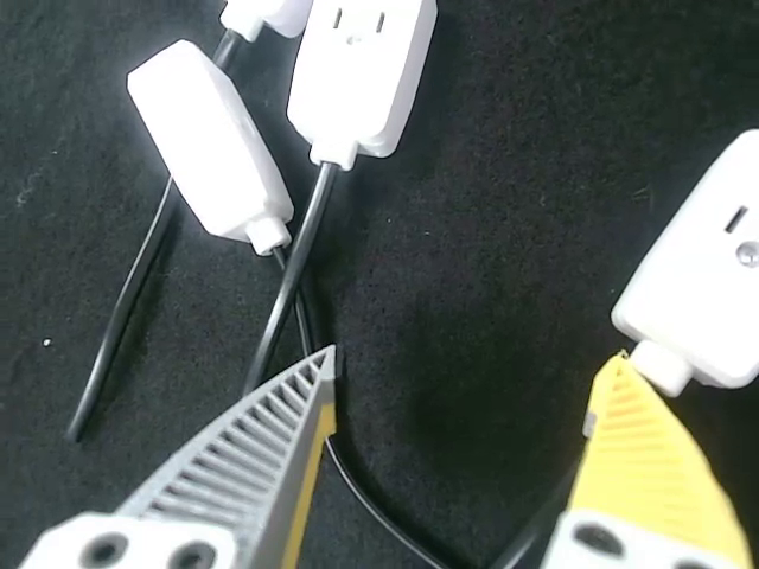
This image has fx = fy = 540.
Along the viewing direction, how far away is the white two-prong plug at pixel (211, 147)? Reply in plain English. The distance from the camera to the white two-prong plug at pixel (211, 147) comes out to 14 cm.
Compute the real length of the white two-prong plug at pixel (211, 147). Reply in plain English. The object referred to as the white two-prong plug at pixel (211, 147) is roughly 6 cm long.
